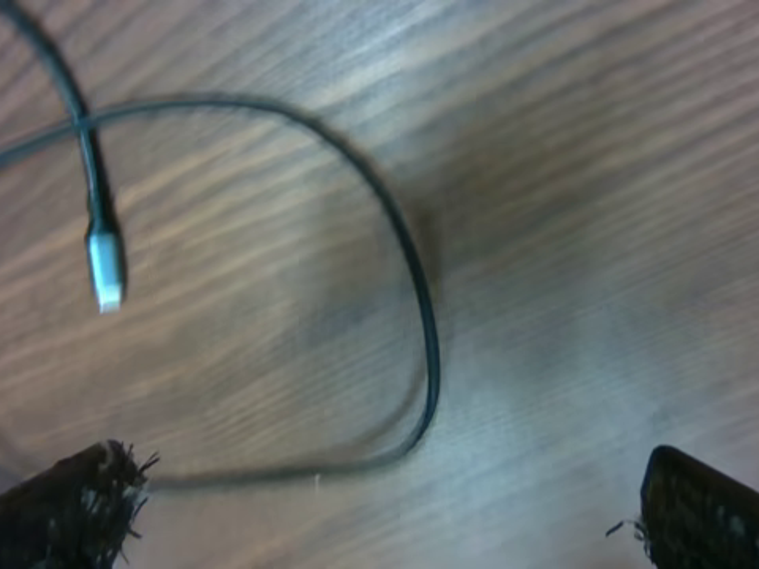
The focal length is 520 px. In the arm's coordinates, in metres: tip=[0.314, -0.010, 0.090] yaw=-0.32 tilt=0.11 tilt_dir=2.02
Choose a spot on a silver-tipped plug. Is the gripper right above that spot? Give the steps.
Silver-tipped plug: pixel (106, 258)
Going straight down, the gripper lands at: (417, 285)
Gap right in the picture ≈ -0.115 m
Gap up in the picture ≈ 0.008 m
Picture right, in the arm's axes = (cos(yaw), sin(yaw)) = (cos(-0.32), sin(-0.32)) = (0.949, -0.315)
Picture up, in the arm's axes = (-sin(yaw), cos(yaw)) = (0.315, 0.949)
Move = gap right · picture right + gap up · picture up = -0.115 · (0.949, -0.315) + 0.008 · (0.315, 0.949) = (-0.107, 0.044) m
Goal = tip + move = (0.314, -0.010) + (-0.107, 0.044) = (0.207, 0.034) m
Length of the move = √((-0.107)² + 0.044²) = 0.116 m
Lined up (within 0.02 m)? 0.116 ≥ 0.02, so no
